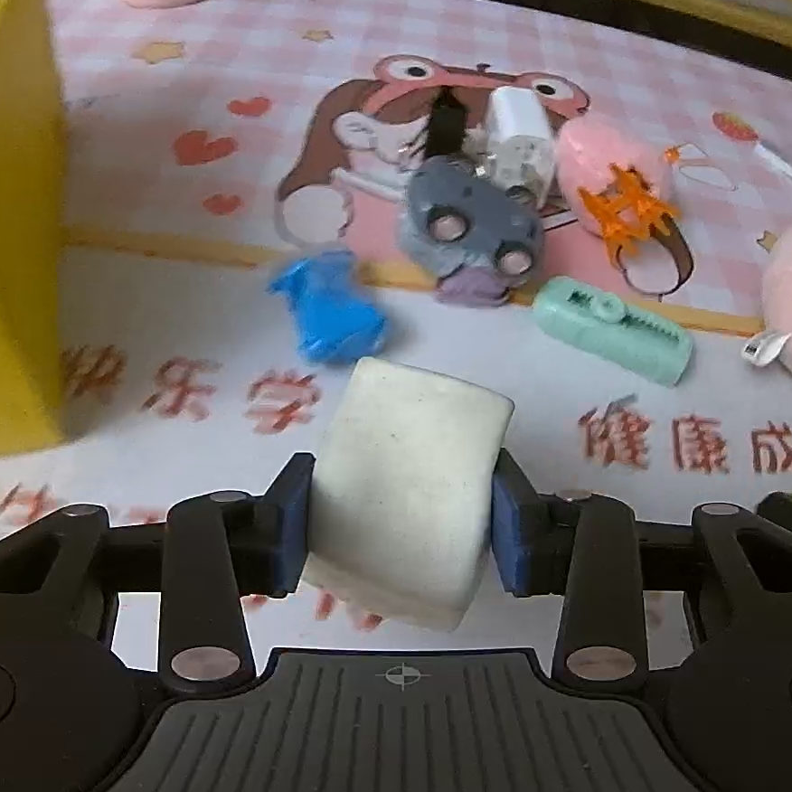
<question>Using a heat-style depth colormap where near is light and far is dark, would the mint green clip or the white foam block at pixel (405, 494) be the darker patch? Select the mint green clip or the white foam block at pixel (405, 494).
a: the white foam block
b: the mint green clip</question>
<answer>b</answer>
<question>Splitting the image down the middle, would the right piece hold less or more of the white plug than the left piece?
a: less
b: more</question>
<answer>b</answer>
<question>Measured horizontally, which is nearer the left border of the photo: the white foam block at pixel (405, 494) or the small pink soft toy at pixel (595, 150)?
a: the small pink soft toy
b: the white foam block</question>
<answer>b</answer>
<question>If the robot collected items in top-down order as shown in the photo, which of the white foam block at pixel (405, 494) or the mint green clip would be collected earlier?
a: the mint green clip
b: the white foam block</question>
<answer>a</answer>
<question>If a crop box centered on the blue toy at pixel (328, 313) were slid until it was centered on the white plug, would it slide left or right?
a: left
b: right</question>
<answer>b</answer>
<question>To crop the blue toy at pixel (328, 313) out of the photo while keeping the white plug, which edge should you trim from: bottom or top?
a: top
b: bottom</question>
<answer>b</answer>
